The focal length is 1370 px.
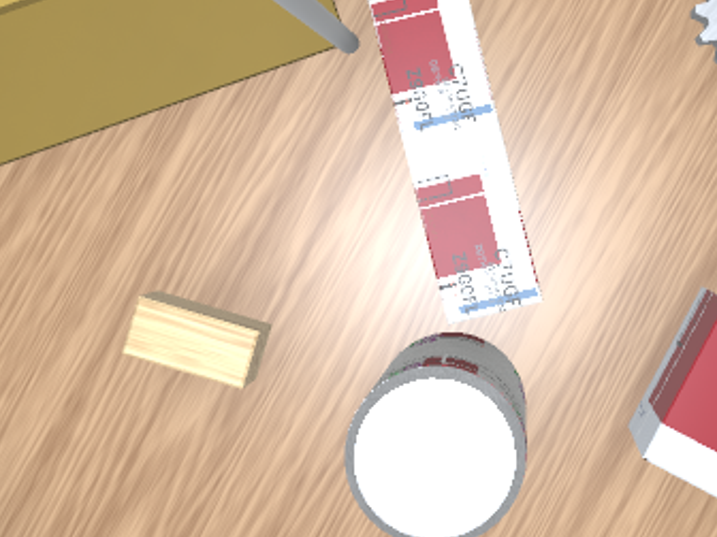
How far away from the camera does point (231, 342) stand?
59.6 centimetres

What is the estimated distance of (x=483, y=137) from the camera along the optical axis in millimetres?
573

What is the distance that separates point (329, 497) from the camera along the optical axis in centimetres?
62.8

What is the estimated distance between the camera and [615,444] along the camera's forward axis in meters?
0.612

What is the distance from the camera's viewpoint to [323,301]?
62.3 centimetres

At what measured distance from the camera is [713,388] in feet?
1.741

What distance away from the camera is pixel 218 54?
614 millimetres

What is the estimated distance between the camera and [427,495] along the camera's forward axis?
499mm

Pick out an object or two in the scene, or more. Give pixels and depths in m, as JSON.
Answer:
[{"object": "can", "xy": [440, 442], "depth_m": 0.498}]
